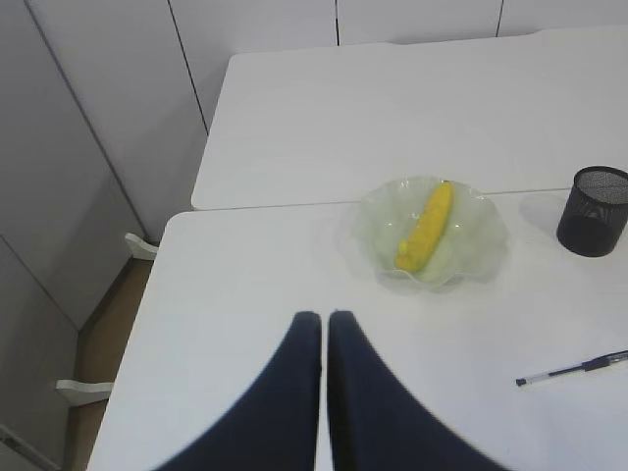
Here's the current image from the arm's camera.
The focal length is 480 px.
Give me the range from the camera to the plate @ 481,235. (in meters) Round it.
0.72 m

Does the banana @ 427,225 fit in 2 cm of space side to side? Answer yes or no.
No

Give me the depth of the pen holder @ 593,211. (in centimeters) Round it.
65 cm

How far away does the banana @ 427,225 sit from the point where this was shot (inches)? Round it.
28 in

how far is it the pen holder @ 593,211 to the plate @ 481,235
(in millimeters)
147 mm

